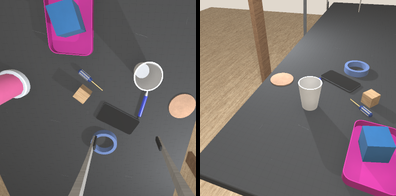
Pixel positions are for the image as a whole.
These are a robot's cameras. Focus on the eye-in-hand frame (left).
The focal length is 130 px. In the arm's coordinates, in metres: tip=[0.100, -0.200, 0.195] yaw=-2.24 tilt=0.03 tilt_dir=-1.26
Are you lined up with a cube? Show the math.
Cube: at (82, 94)
Going straight down, the gripper lands at: (120, 80)
Error right in the image ≈ -0.114 m
Error up in the image ≈ -0.034 m
Image right, in the arm's axes = (cos(yaw), sin(yaw)) = (cos(-2.24), sin(-2.24)) = (-0.620, -0.784)
Image up, in the arm's axes = (-sin(yaw), cos(yaw)) = (0.784, -0.620)
Move = error right * image right + error up * image up = -0.114 * (-0.620, -0.784) + (-0.034) * (0.784, -0.620) = (0.044, 0.110) m
New position = tip + move = (0.100, -0.200) + (0.044, 0.110) = (0.144, -0.090) m
Length of the move = sqrt(0.044^2 + 0.110^2) = 0.118 m
Lined up (within 0.02 m)? 0.118 >= 0.02, so no
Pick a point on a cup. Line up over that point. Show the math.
Cup: at (147, 75)
Going straight down, the gripper lands at: (120, 80)
Error right in the image ≈ 0.087 m
Error up in the image ≈ 0.016 m
Image right, in the arm's axes = (cos(yaw), sin(yaw)) = (cos(-2.24), sin(-2.24)) = (-0.620, -0.784)
Image up, in the arm's axes = (-sin(yaw), cos(yaw)) = (0.784, -0.620)
Move = error right * image right + error up * image up = 0.087 * (-0.620, -0.784) + 0.016 * (0.784, -0.620) = (-0.041, -0.078) m
New position = tip + move = (0.100, -0.200) + (-0.041, -0.078) = (0.059, -0.278) m
Length of the move = sqrt((-0.041)^2 + (-0.078)^2) = 0.088 m
Lined up already (within 0.02 m)? 0.088 >= 0.02, so no
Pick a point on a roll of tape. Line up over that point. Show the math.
Roll of tape: at (105, 149)
Going straight down, the gripper lands at: (120, 80)
Error right in the image ≈ -0.054 m
Error up in the image ≈ -0.277 m
Image right, in the arm's axes = (cos(yaw), sin(yaw)) = (cos(-2.24), sin(-2.24)) = (-0.620, -0.784)
Image up, in the arm's axes = (-sin(yaw), cos(yaw)) = (0.784, -0.620)
Move = error right * image right + error up * image up = -0.054 * (-0.620, -0.784) + (-0.277) * (0.784, -0.620) = (-0.184, 0.214) m
New position = tip + move = (0.100, -0.200) + (-0.184, 0.214) = (-0.084, 0.014) m
Length of the move = sqrt((-0.184)^2 + 0.214^2) = 0.282 m
Lined up already (within 0.02 m)? 0.282 >= 0.02, so no
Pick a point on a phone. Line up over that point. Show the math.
Phone: at (117, 119)
Going straight down, the gripper lands at: (120, 80)
Error right in the image ≈ -0.008 m
Error up in the image ≈ -0.139 m
Image right, in the arm's axes = (cos(yaw), sin(yaw)) = (cos(-2.24), sin(-2.24)) = (-0.620, -0.784)
Image up, in the arm's axes = (-sin(yaw), cos(yaw)) = (0.784, -0.620)
Move = error right * image right + error up * image up = -0.008 * (-0.620, -0.784) + (-0.139) * (0.784, -0.620) = (-0.104, 0.092) m
New position = tip + move = (0.100, -0.200) + (-0.104, 0.092) = (-0.004, -0.108) m
Length of the move = sqrt((-0.104)^2 + 0.092^2) = 0.139 m
Lined up already (within 0.02 m)? 0.139 >= 0.02, so no
